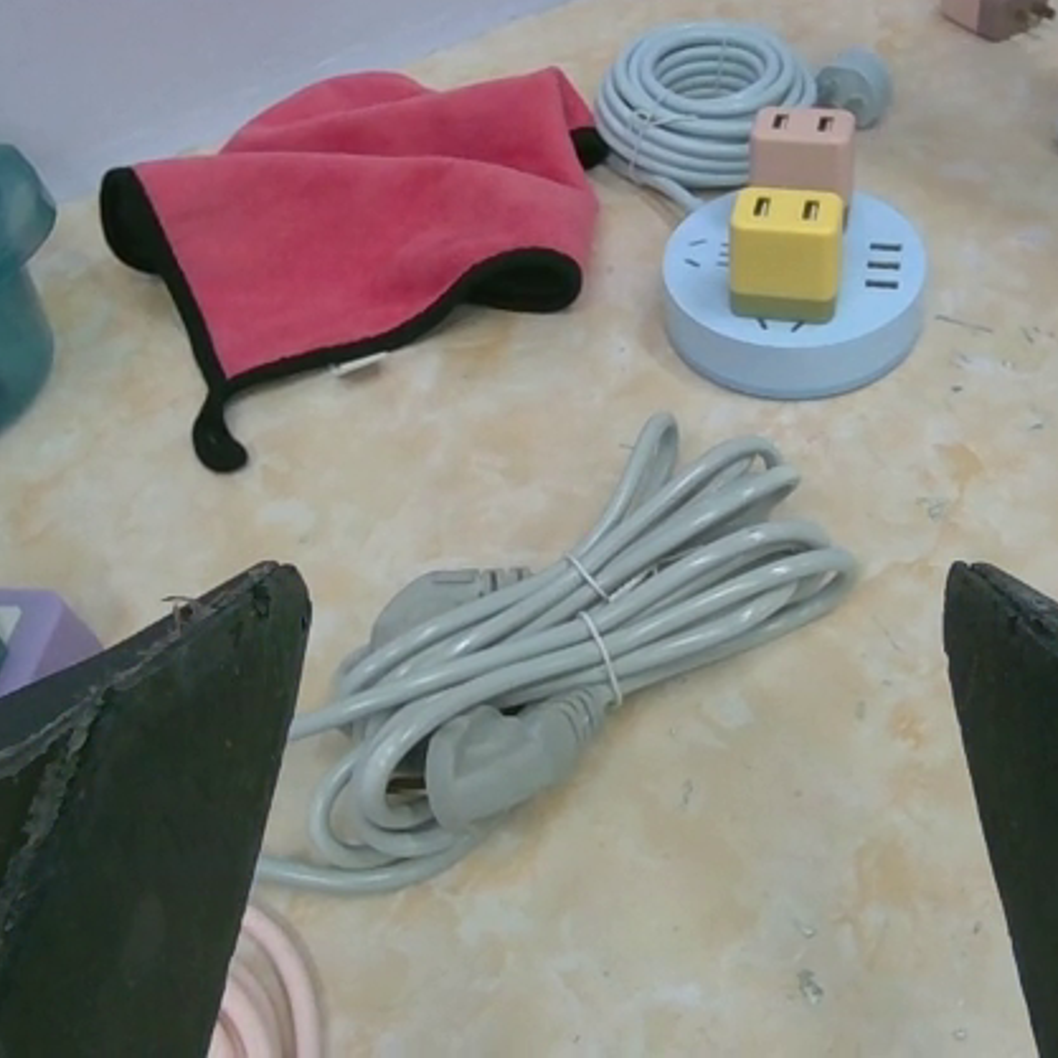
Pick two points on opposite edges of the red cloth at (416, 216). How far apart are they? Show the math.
Real size: about 22.0 cm
Endpoints: (180, 317), (600, 138)
Size in the image = sqrt((600 - 180)^2 + (317 - 138)^2) = 457 px
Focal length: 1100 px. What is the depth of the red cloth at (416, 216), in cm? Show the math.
Depth = focal length * real size / size in the image = 1100 * 22.0 / 457 = 53.0 cm
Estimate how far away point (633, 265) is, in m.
0.507
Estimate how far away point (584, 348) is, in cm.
47.2
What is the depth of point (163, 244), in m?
0.493
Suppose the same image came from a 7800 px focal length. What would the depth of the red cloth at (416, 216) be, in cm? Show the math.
Depth = focal length * real size / size in the image = 7800 * 22.0 / 457 = 375.5 cm
